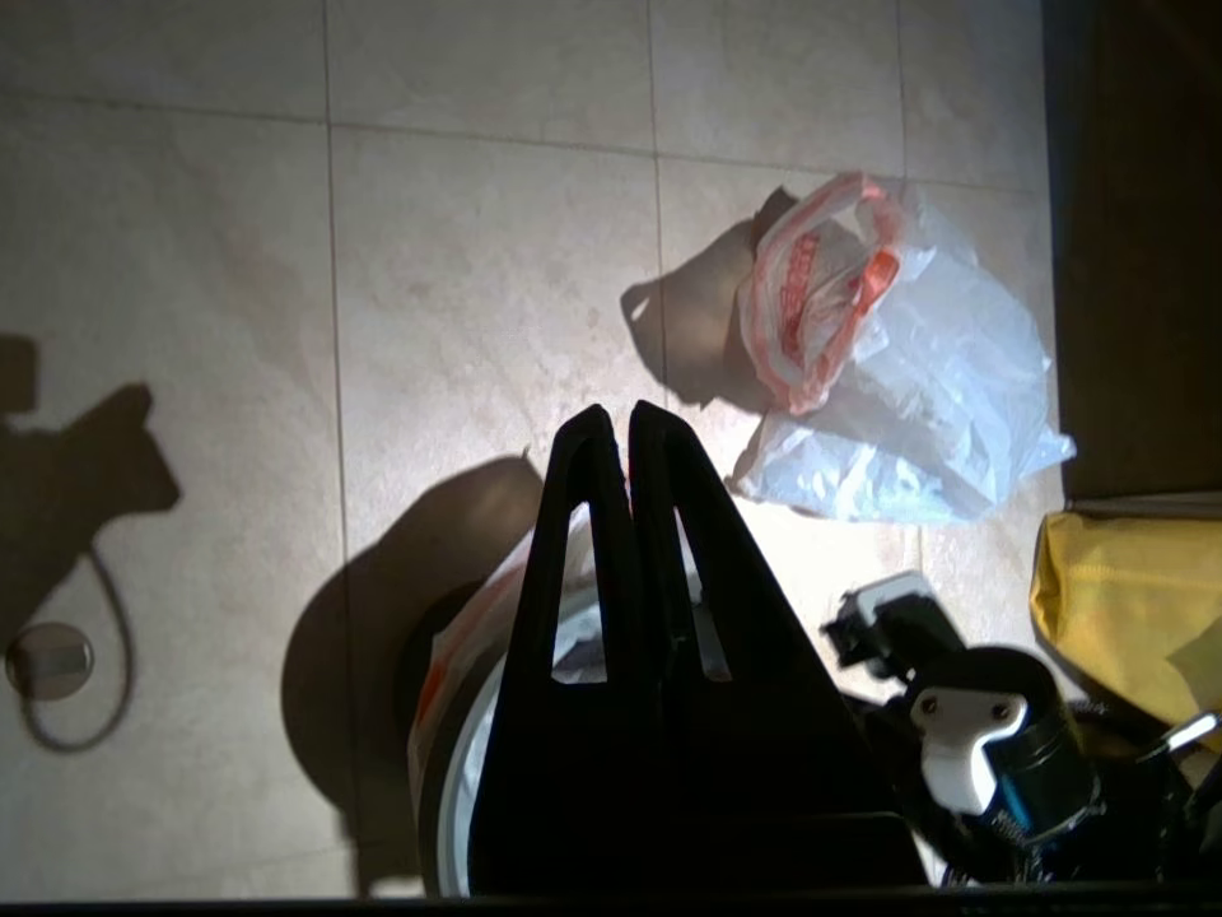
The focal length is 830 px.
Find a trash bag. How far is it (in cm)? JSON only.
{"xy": [900, 361], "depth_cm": 55.7}
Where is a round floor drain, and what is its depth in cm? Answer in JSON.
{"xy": [52, 653], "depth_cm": 64.2}
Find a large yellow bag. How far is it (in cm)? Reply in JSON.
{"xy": [1200, 613], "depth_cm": 80.3}
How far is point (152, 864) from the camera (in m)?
0.658
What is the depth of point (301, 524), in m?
0.703
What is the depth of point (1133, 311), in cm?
99.9
